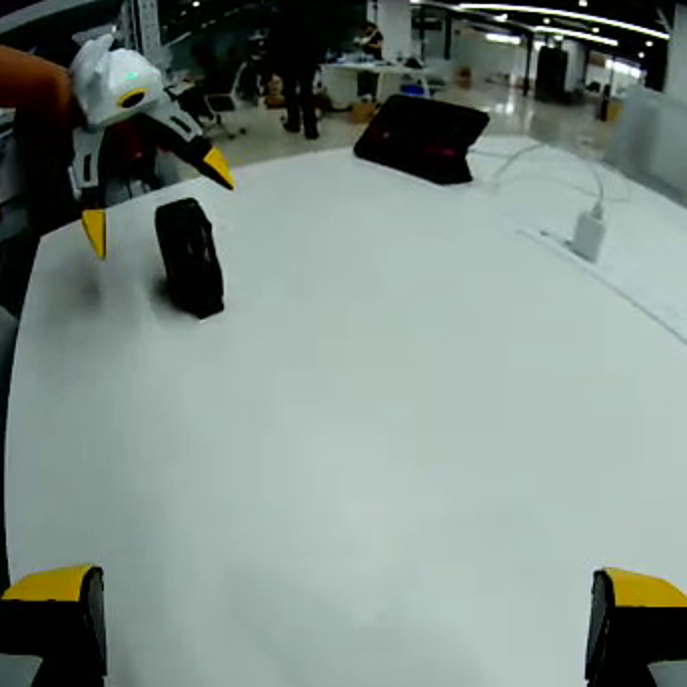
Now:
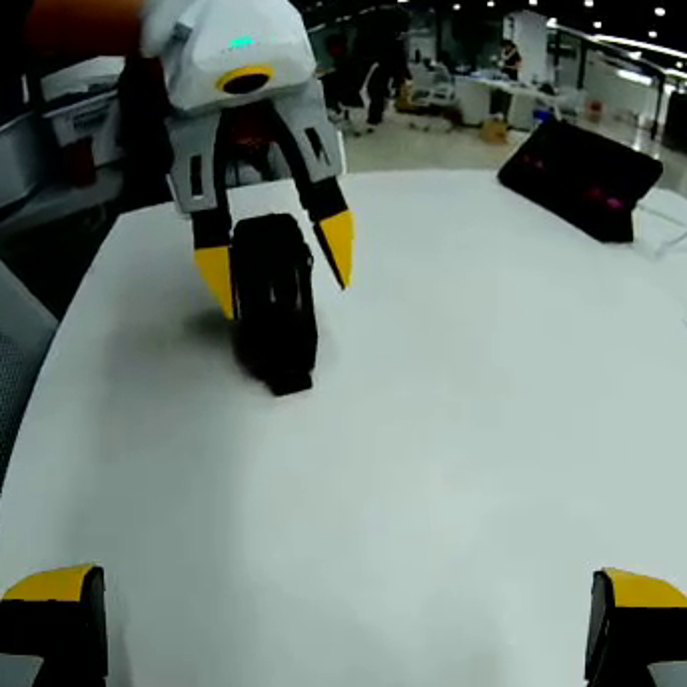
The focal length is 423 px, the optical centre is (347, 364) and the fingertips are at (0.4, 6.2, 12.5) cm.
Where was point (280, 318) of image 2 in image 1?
[196, 270]
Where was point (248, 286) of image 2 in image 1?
[172, 246]
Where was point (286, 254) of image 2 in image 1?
[195, 220]
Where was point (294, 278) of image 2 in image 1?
[201, 236]
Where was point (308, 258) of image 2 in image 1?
[210, 221]
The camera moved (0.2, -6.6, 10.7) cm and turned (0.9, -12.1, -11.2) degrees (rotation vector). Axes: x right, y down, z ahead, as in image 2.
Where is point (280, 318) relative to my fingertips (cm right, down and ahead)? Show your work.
Match in image 1: (196, 270)
Lens distortion: too large to triangulate
Depth ~ 24.0 cm
Right of the camera = (x - centre x) * depth / focal length = (280 - 347) * 24.0 / 423 = -3.8 cm
Down from the camera = (y - centre y) * depth / focal length = (318 - 364) * 24.0 / 423 = -2.6 cm
From the fingertips = (right, down, depth) - fingertips = (-3.8, -2.6, 24.0) - (0.4, 6.2, 12.5) = (-4.2, -8.8, 11.5) cm
If I closed now, would that point be between the fingertips? no
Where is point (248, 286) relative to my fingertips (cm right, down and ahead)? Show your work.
Match in image 1: (172, 246)
Lens distortion: too large to triangulate
Depth ~ 23.9 cm
Right of the camera ~ -5.8 cm
Down from the camera ~ -4.6 cm
From the fingertips = (right, down, depth) - fingertips = (-5.8, -4.6, 23.9) - (0.4, 6.2, 12.5) = (-6.2, -10.8, 11.4) cm
If I closed now, would that point be between the fingertips? no
